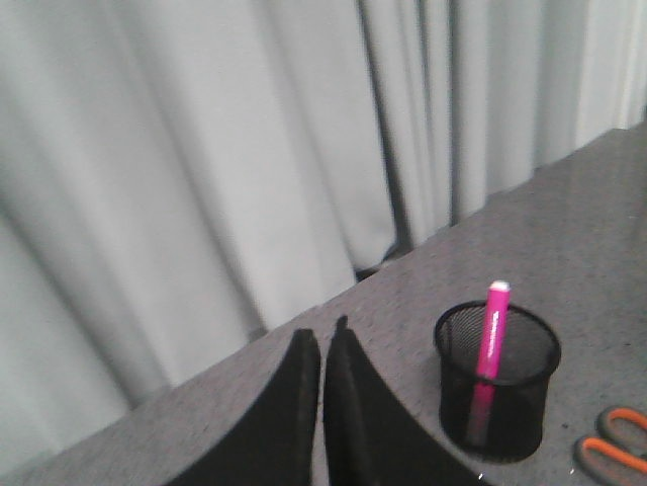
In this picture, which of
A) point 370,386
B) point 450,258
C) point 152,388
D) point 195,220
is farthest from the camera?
point 450,258

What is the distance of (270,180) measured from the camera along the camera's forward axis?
47.3cm

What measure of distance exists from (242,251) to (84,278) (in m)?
0.14

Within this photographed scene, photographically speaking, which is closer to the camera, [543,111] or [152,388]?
[152,388]

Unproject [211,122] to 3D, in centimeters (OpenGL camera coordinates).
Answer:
(-9.7, 8.7, -42.9)

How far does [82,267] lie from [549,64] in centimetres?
64.6

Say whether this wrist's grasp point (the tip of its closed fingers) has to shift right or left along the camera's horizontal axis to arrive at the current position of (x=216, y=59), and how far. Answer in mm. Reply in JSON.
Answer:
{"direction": "left", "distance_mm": 87}

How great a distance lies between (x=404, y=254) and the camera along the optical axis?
2.199 feet

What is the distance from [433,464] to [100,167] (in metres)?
0.36

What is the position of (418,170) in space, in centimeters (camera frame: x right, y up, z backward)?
(11.4, 6.3, -60.3)

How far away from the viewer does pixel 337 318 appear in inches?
21.80

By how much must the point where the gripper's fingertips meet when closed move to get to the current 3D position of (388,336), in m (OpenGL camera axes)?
(0.068, -0.086, -0.404)

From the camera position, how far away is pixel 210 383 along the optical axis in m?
0.50

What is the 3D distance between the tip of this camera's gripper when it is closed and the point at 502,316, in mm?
316

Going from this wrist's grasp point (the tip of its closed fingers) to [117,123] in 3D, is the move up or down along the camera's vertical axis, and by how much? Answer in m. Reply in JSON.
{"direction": "up", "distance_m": 0.108}

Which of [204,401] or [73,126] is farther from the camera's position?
[204,401]

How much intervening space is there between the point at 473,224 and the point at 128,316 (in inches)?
17.69

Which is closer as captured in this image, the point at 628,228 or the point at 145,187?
the point at 145,187

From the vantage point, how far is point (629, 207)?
66.8cm

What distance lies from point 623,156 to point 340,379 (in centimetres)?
85.0

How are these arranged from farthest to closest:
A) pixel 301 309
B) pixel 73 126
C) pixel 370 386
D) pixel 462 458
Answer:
pixel 301 309 → pixel 462 458 → pixel 73 126 → pixel 370 386

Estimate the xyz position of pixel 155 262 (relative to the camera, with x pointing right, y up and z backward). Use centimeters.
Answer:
(-14.6, -3.5, -43.4)

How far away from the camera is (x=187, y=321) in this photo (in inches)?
18.94

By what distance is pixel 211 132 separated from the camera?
433 millimetres

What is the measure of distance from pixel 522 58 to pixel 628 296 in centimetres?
32.6

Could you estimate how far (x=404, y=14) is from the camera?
19.67 inches

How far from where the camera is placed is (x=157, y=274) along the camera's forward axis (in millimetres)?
439
